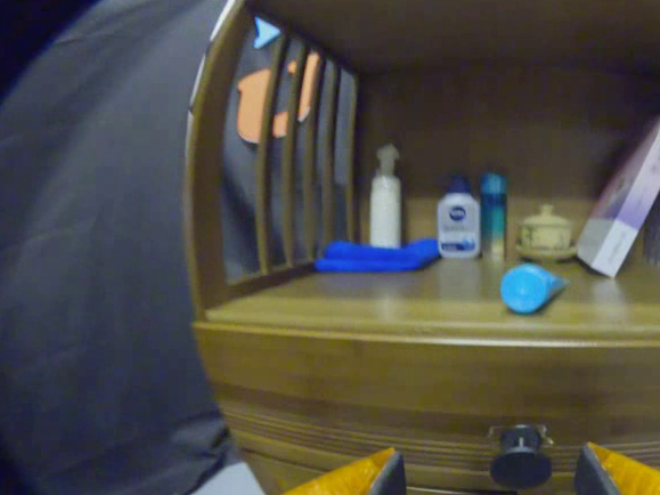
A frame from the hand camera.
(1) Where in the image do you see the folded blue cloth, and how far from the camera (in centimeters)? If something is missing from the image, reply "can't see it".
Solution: <376, 256>, 45 centimeters
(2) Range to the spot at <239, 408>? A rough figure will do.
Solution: 29 centimeters
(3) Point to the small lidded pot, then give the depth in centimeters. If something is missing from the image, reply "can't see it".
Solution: <545, 233>, 40 centimeters
